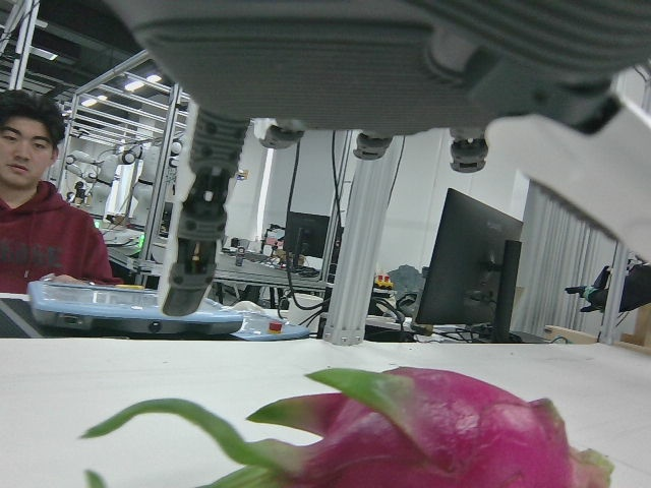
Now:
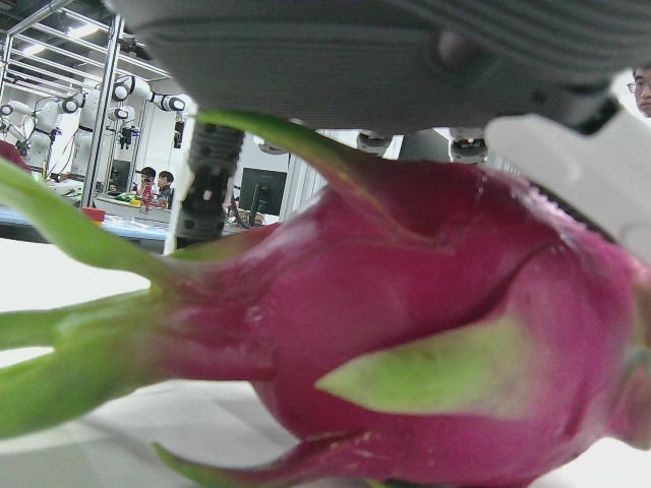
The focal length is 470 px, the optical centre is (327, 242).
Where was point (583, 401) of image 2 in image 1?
out of view
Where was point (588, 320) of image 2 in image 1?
out of view
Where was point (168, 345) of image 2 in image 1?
out of view
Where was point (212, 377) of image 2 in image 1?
out of view
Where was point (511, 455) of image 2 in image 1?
out of view
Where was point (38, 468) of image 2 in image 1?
out of view
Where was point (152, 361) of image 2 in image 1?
out of view
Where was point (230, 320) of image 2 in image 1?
out of view
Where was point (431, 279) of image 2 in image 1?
out of view
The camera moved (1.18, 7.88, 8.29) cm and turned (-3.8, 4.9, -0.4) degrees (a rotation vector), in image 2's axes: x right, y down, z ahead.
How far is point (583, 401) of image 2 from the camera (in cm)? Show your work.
In image 1: out of view, so can't triangulate
Depth by eye ≈ 10.2 cm
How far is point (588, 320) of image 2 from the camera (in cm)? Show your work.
In image 1: out of view, so can't triangulate
Depth by eye ≈ 9.9 cm
